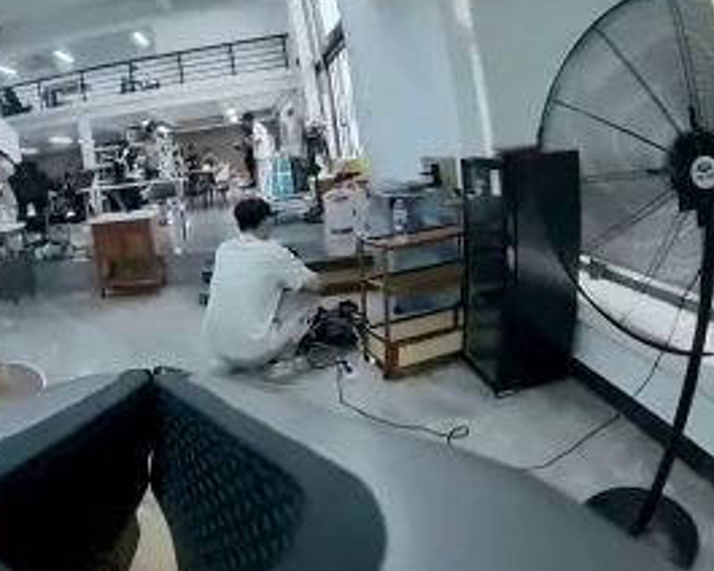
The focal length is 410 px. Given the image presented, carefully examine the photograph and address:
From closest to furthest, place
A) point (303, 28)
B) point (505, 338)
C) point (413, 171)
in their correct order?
1. point (505, 338)
2. point (413, 171)
3. point (303, 28)

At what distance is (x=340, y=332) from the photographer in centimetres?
269.9

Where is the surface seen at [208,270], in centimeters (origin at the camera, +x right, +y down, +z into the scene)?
(-133.1, -10.1, 370.2)

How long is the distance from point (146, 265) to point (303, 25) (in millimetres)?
3623

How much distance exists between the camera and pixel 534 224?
192.0 cm

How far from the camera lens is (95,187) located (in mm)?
3619

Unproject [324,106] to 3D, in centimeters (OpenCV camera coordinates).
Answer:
(-29.3, -224.4, 506.1)

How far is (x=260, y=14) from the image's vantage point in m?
4.49

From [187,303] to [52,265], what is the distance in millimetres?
1706

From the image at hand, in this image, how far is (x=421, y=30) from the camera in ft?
9.70

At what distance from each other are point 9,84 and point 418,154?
5.02m

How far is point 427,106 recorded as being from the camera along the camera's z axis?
325.1 centimetres

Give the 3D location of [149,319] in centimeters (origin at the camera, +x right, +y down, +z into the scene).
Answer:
(-158.3, 33.4, 304.4)

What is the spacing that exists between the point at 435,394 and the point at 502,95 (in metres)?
1.84

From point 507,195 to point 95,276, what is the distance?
12.244 ft

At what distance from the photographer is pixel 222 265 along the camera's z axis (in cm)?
215.7

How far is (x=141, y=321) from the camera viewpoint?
2975 millimetres

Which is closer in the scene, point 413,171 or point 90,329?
point 90,329

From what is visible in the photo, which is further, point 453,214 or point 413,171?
point 413,171

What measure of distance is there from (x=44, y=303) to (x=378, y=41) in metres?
4.20

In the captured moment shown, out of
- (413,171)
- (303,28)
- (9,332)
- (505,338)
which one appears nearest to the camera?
(505,338)

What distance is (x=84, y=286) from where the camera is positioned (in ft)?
12.04
